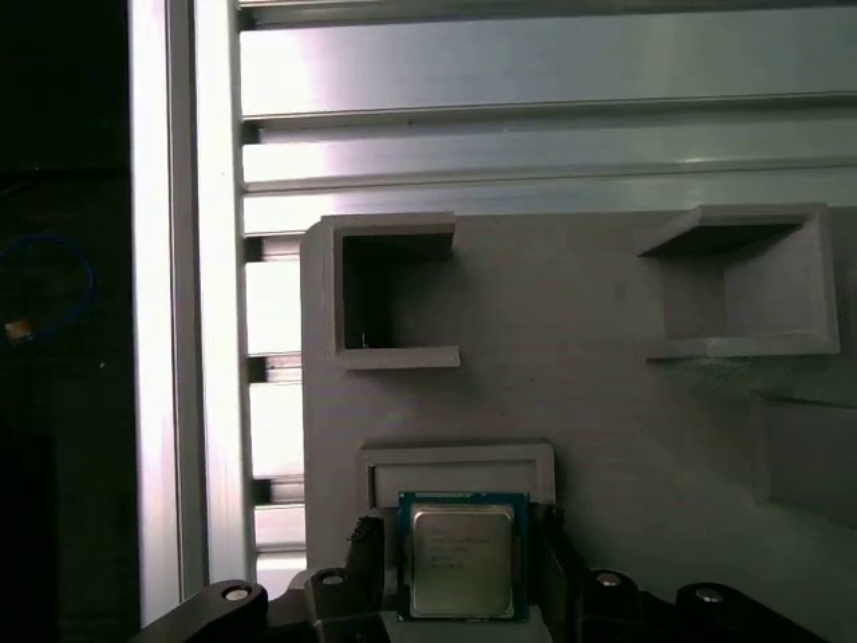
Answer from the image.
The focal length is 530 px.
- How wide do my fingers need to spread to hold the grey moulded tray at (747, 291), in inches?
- Maybe 1.8in.
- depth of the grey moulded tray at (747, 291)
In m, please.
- About 0.156m from the camera.
